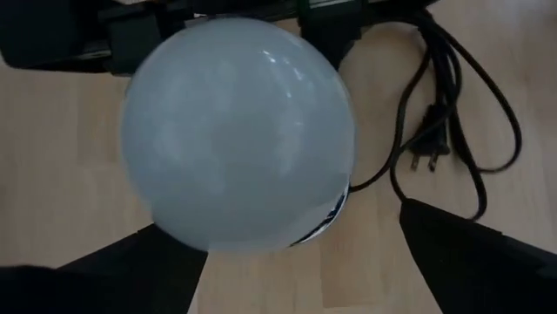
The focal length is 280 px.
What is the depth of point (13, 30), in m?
0.11
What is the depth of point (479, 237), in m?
0.07
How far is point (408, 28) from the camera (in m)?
0.22
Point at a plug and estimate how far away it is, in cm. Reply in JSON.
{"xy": [430, 146], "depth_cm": 20.9}
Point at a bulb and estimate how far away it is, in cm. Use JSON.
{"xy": [237, 132], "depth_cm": 6.4}
